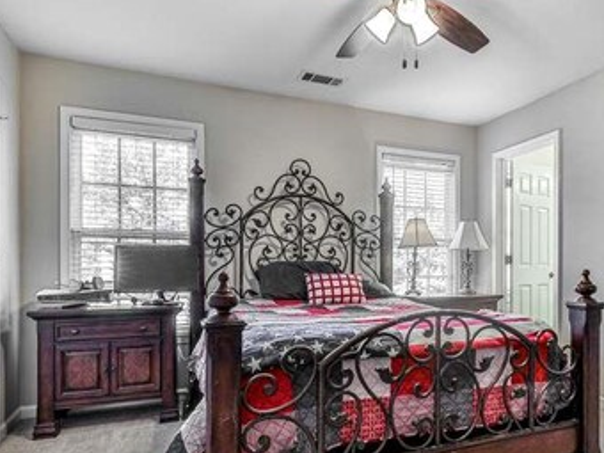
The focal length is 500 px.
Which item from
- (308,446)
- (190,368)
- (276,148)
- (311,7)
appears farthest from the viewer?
(276,148)

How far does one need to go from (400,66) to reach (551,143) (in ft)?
4.89

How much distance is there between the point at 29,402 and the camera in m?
3.91

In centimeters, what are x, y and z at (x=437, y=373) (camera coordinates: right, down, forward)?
(55, 59, 190)

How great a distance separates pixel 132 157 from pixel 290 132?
127 centimetres

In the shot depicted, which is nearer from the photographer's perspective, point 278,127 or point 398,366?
point 398,366

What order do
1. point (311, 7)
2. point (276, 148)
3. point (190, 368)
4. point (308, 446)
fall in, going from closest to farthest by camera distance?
point (308, 446)
point (311, 7)
point (190, 368)
point (276, 148)

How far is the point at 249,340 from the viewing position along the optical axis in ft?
6.76

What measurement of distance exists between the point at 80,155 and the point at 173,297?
1.24m

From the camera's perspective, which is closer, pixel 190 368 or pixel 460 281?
pixel 190 368

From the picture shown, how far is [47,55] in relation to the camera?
4.16 metres

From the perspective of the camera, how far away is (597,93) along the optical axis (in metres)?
3.54

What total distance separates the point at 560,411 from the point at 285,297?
2.32 m

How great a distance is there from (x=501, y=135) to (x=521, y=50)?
4.89 feet

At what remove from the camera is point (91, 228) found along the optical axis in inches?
164

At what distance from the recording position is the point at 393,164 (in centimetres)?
488

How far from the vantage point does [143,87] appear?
14.2 feet

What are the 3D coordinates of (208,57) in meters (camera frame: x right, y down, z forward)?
(-0.61, -1.19, 3.92)

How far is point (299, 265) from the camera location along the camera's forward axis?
4171mm

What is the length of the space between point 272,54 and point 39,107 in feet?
5.65

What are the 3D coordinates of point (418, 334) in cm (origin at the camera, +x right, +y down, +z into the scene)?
(51, 47, 209)

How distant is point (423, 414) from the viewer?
1.89 metres

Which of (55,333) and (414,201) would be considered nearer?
(55,333)
